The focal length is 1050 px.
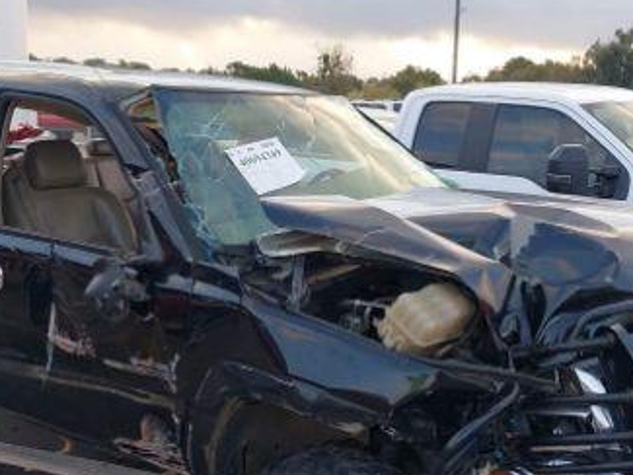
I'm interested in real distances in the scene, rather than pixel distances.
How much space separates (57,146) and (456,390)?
248cm

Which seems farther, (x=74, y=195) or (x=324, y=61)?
(x=324, y=61)

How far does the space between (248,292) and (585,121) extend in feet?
14.8

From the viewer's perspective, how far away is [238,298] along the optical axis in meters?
3.47

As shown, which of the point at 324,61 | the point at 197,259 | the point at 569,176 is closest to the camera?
the point at 197,259

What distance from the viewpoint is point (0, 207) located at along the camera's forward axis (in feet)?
14.7

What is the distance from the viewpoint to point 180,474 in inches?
156

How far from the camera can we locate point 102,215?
4.65 m

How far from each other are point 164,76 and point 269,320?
5.22 feet

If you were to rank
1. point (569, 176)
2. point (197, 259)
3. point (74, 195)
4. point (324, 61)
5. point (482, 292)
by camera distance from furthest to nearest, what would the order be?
point (324, 61), point (569, 176), point (74, 195), point (197, 259), point (482, 292)

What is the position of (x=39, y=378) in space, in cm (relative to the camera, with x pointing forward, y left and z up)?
(422, 112, -57)

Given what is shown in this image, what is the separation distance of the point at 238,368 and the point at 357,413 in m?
0.52

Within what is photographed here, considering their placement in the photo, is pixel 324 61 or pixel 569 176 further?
pixel 324 61

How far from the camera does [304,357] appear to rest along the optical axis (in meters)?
3.24

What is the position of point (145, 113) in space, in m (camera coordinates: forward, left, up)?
(4.05, 0.65, 0.47)

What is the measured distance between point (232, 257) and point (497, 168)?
454 cm

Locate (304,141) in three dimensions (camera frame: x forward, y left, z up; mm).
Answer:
(4500, 50, 405)

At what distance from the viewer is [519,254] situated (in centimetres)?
340

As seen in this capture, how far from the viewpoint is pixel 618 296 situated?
335cm

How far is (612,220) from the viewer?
386cm

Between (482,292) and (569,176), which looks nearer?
(482,292)

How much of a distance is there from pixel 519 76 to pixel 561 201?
4558cm

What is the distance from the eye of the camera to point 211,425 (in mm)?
3594
